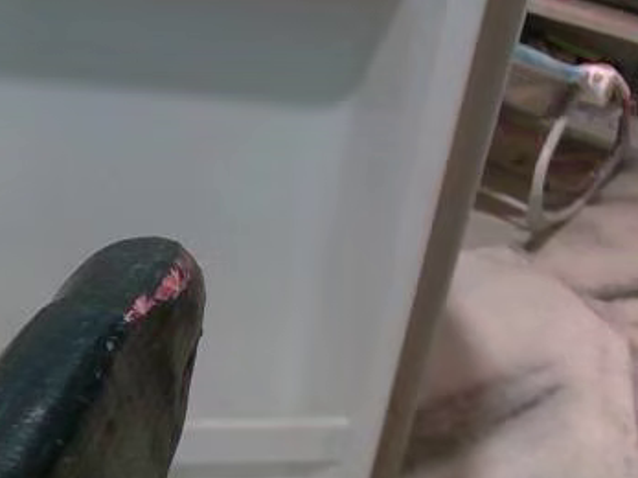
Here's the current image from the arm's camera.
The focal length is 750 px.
[request] Compare the spot at (x=103, y=335) with the spot at (x=306, y=276): which one is closer to the camera? Reply in plain English.
[reply] Pretty sure it's the spot at (x=103, y=335).
[request] Which has more distance from the camera: the spot at (x=300, y=322) or the spot at (x=300, y=91)? Reply in plain English.
[reply] The more distant is the spot at (x=300, y=322).
[request] From the camera, how far is the spot at (x=155, y=405), in metres? Reply in plain English.
[reply] Around 0.081 m.
